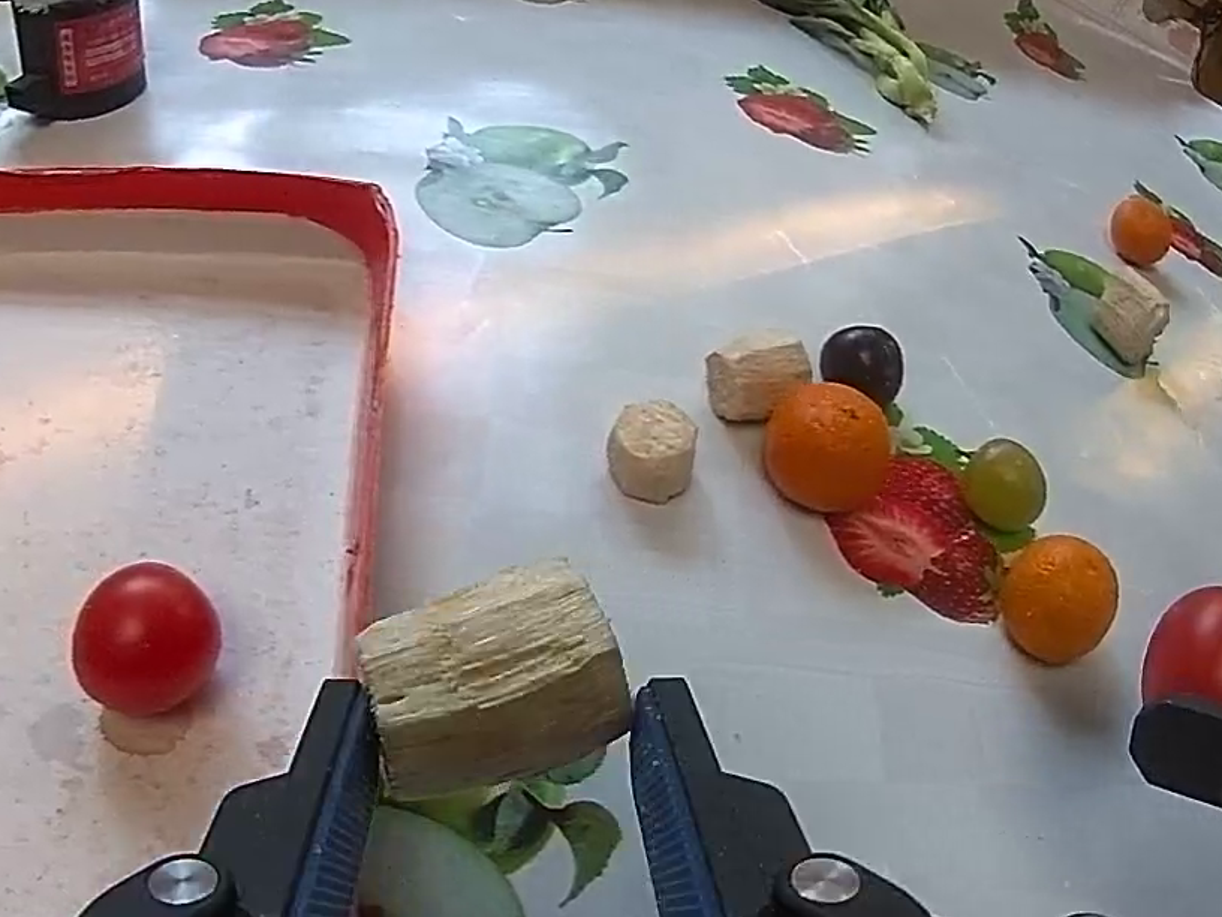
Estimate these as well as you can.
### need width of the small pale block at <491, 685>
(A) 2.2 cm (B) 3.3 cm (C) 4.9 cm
(B)

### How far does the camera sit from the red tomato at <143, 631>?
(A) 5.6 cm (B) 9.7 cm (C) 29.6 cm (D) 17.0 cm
(D)

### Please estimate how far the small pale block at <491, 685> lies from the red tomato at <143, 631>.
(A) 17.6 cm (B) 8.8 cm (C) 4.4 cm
(B)

